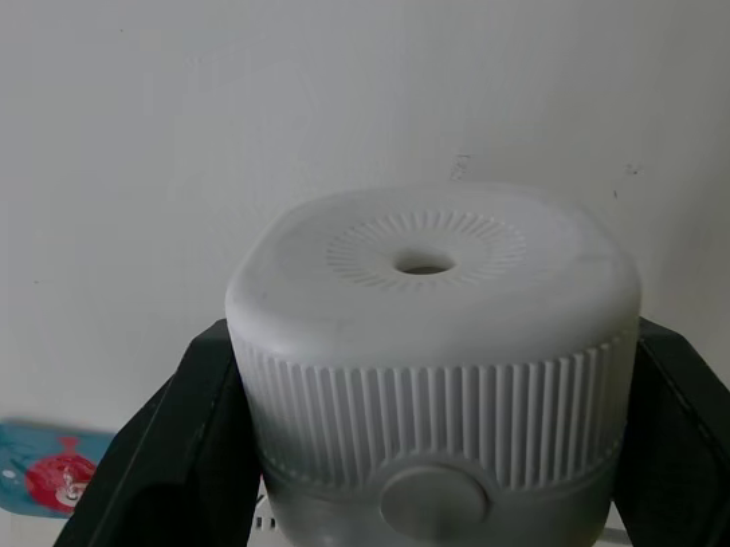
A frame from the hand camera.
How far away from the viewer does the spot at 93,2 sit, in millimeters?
around 150 mm
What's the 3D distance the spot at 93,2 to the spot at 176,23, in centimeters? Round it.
around 2 cm
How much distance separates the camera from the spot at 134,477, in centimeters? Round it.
around 6 cm
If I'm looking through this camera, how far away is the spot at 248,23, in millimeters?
around 154 mm
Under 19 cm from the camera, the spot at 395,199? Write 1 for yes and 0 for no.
1
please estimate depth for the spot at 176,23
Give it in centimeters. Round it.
around 15 cm
